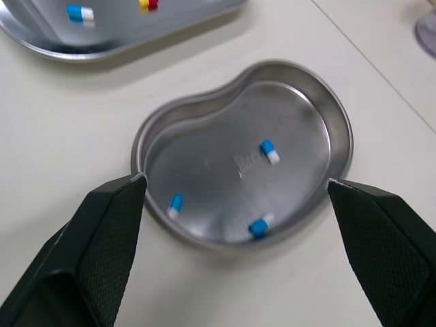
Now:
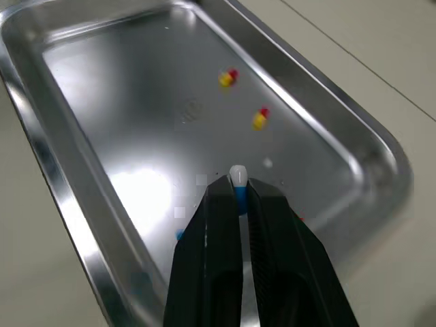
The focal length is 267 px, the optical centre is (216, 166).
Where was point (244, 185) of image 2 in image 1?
on the gripper
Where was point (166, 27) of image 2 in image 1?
out of view
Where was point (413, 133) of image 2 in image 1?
out of view
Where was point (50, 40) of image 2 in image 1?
out of view
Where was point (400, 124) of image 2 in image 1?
out of view
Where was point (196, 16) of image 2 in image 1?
out of view
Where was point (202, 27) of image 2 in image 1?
out of view
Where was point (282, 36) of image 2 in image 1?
out of view
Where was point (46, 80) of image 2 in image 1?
out of view
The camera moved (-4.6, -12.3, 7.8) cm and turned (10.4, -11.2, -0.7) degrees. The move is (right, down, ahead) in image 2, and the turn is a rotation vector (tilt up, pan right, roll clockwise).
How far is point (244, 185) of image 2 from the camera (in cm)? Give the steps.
In image 1: it moves with the camera, so can't triangulate
Estimated depth ≈ 9.9 cm
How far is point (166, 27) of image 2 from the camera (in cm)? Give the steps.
In image 1: out of view, so can't triangulate
Estimated depth ≈ 26.6 cm
